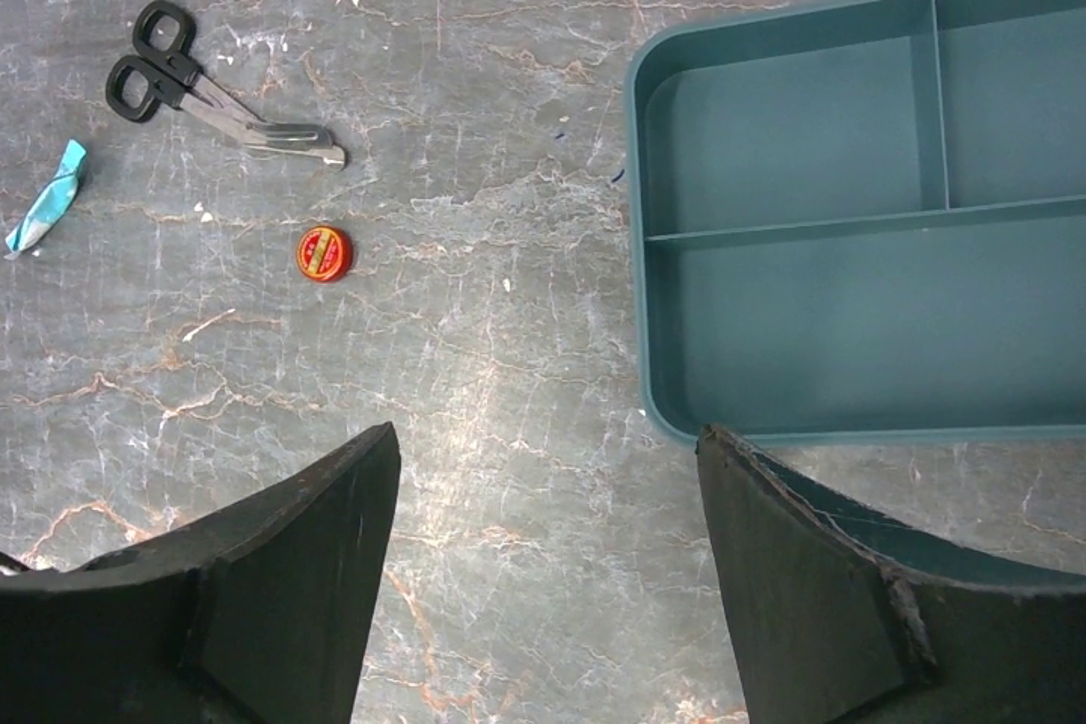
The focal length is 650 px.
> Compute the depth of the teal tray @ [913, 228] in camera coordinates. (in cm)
~24.2 centimetres
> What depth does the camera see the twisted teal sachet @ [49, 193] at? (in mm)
~336 millimetres
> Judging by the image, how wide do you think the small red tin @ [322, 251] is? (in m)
~0.027 metres
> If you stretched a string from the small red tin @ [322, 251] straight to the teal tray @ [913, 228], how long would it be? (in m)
~0.246 metres
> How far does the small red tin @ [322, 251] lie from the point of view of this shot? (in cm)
~29.7 centimetres
